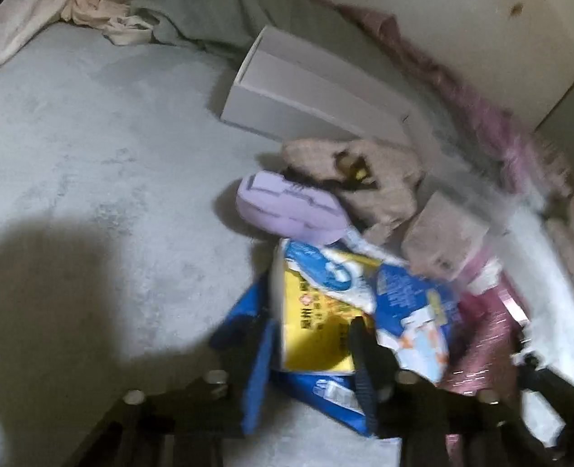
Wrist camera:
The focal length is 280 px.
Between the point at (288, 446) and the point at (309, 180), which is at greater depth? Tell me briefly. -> the point at (309, 180)
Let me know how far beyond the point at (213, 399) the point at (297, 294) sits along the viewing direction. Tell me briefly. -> About 0.052 m further away.
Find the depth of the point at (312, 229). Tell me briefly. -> Around 0.135 m.
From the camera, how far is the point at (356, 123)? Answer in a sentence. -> It's roughly 0.313 m from the lens.
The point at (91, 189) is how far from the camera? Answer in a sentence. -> Its depth is about 0.134 m.
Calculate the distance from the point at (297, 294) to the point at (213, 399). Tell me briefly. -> Close to 0.061 m.
